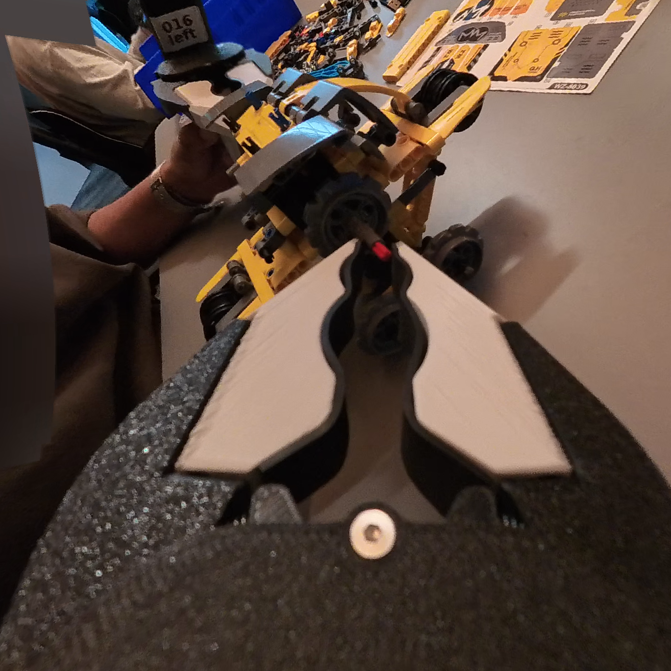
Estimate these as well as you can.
3D distance between the spot at (281, 459) and the spot at (81, 140) (cm): 133.8
3D distance between the spot at (348, 182) and the spot at (614, 94) (cm): 19.7
3D distance between the spot at (420, 304) and the spot at (305, 131) (cm): 8.4
the spot at (281, 459) z distance from camera (cm): 7.0
the spot at (614, 94) distance from viewpoint (cm): 20.4
